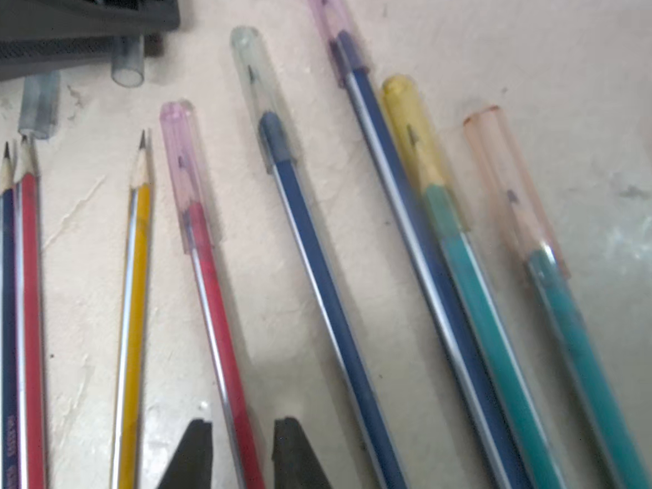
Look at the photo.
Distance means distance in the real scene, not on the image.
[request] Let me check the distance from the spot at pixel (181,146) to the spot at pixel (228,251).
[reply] 4 centimeters.
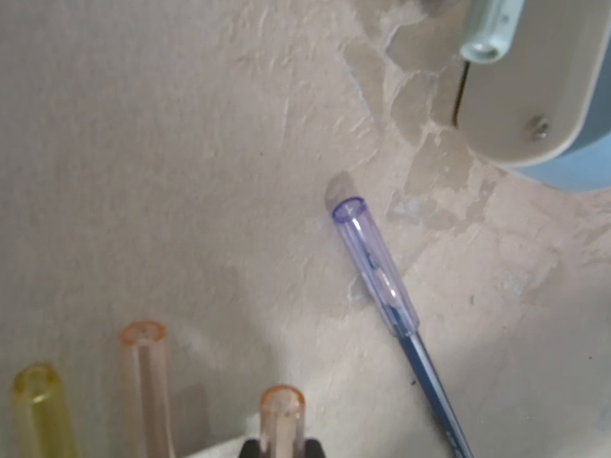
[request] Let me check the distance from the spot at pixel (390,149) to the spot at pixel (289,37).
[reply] 4 centimeters.
